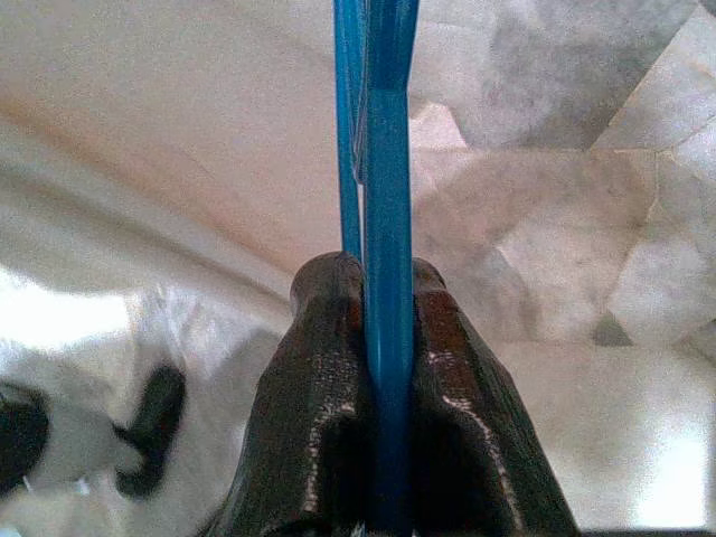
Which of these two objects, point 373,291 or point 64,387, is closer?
point 373,291

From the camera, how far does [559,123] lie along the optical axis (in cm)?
74.0

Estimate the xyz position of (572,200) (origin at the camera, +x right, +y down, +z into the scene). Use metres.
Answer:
(0.338, -0.098, 0.707)

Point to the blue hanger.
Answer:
(378, 168)

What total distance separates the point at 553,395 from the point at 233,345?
49.4 cm

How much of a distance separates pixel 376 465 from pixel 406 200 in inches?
1.49

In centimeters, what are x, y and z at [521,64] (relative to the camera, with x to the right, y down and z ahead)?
(28.5, -34.5, 77.8)

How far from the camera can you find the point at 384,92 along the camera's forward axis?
69mm

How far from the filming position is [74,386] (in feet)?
2.523

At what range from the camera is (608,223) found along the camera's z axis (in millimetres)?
691

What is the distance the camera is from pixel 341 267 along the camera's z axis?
0.081m

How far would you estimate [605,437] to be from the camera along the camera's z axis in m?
0.633

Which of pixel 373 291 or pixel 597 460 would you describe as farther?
pixel 597 460

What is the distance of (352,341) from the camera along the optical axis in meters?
0.065

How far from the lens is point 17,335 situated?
0.810 meters

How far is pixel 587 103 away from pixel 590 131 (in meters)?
0.052

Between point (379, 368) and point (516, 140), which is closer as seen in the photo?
point (379, 368)

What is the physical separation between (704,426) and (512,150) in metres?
0.481
